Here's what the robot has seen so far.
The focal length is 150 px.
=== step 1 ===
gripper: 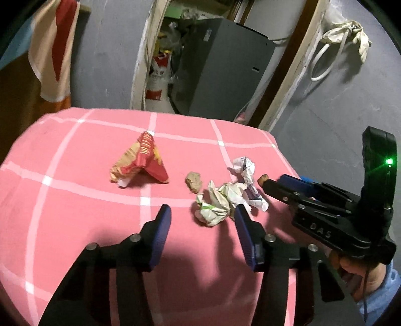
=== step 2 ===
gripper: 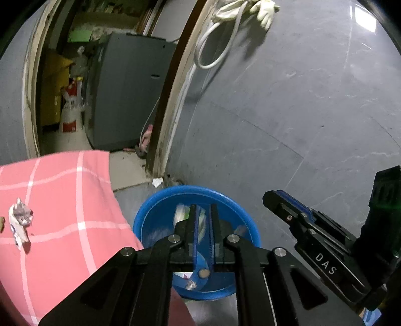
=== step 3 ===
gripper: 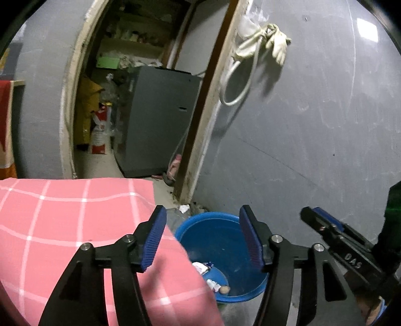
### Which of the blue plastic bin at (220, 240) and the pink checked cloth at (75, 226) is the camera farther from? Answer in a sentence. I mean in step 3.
Comparing how far the blue plastic bin at (220, 240) and the pink checked cloth at (75, 226) are from the camera, the farther is the blue plastic bin.

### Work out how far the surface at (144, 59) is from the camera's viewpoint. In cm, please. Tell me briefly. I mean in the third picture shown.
The surface at (144, 59) sits 140.7 cm from the camera.

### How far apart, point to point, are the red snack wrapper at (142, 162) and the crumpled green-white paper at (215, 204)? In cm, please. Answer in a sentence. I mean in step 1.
The 3D distance between the red snack wrapper at (142, 162) and the crumpled green-white paper at (215, 204) comes to 7.0 cm.

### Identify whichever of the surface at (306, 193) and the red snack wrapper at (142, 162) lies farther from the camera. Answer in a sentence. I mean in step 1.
Ranking the surface at (306, 193) and the red snack wrapper at (142, 162) by depth, the farther comes out as the surface at (306, 193).

